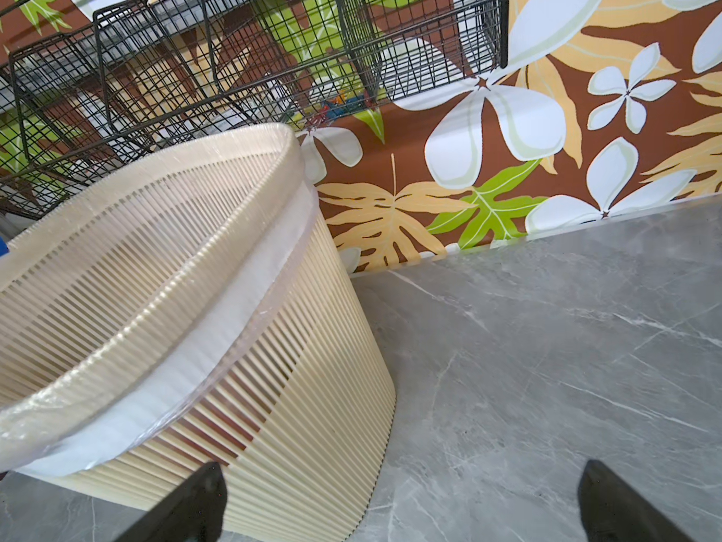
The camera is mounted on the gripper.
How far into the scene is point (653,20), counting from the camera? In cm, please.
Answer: 35.3 centimetres
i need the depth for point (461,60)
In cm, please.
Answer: 40.9 centimetres
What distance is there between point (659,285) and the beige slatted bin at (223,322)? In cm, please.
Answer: 46.7 centimetres
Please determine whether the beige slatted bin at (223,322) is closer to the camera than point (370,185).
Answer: Yes
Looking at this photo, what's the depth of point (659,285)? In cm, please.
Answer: 38.2 centimetres
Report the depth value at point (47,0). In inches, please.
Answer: 17.3 inches
